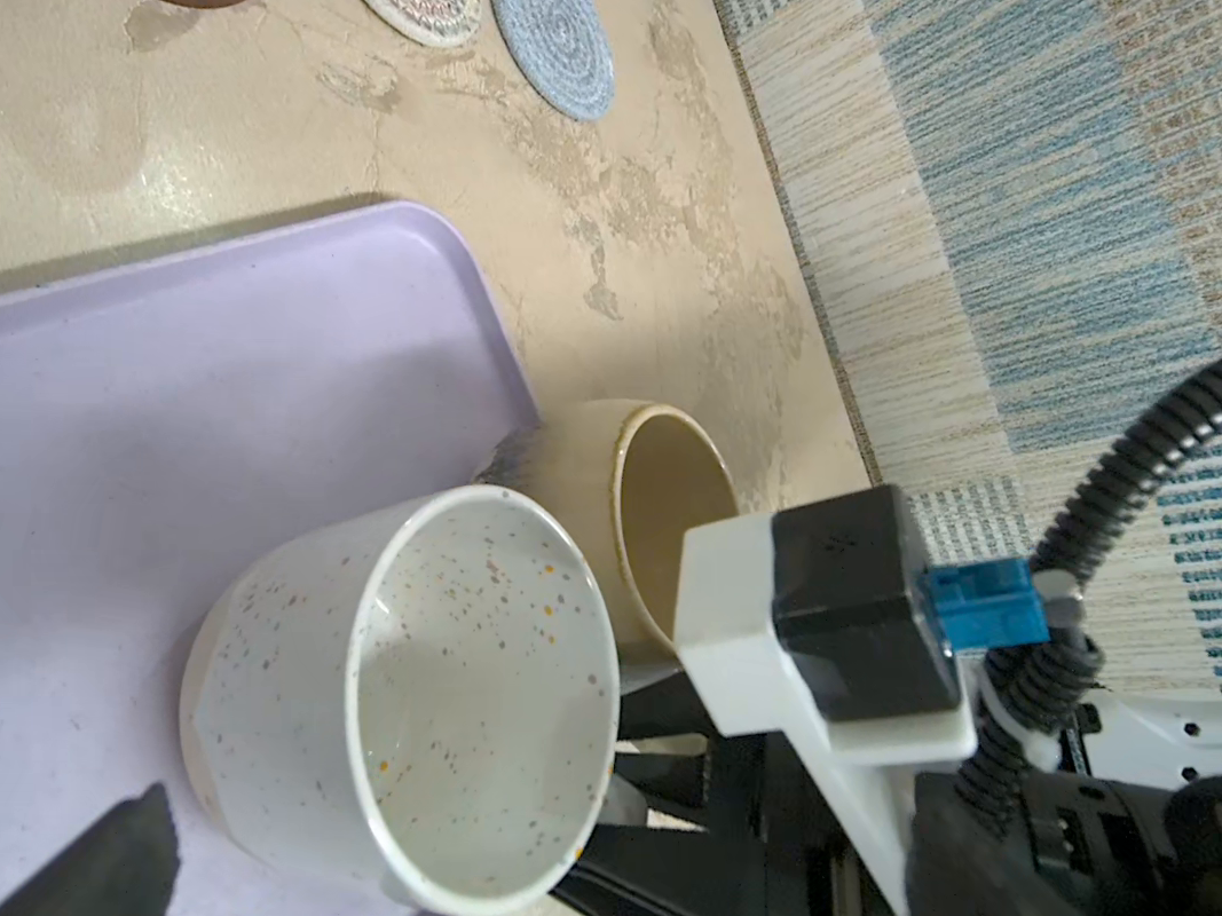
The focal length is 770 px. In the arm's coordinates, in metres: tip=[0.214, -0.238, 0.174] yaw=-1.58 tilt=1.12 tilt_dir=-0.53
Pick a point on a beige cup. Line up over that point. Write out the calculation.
Beige cup: pixel (592, 456)
Going straight down, the gripper lands at: (78, 822)
Gap right in the image ≈ 0.104 m
Gap up in the image ≈ 0.097 m
Image right, in the arm's axes = (cos(yaw), sin(yaw)) = (cos(-1.58), sin(-1.58)) = (-0.009, -1.000)
Image up, in the arm's axes = (-sin(yaw), cos(yaw)) = (1.000, -0.009)
Move = gap right · image right + gap up · image up = 0.104 · (-0.009, -1.000) + 0.097 · (1.000, -0.009) = (0.096, -0.105) m
New position = tip + move = (0.214, -0.238) + (0.096, -0.105) = (0.310, -0.343) m
Length of the move = √(0.096² + (-0.105)²) = 0.142 m
Lined up before moving (within 0.02 m)? 0.142 ≥ 0.02, so no
